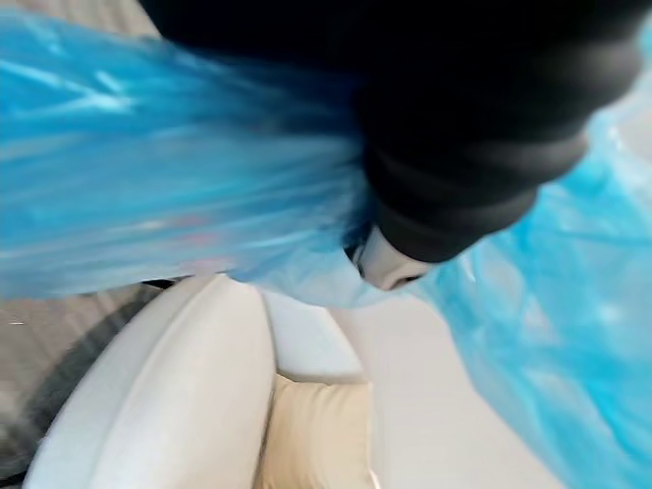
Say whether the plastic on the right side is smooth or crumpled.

Crumpled

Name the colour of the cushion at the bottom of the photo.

The cushion is a pale yellowish beige.

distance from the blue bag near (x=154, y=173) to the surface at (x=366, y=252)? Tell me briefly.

I'd say 8.8 cm.

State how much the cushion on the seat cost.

Can't tell from the photo

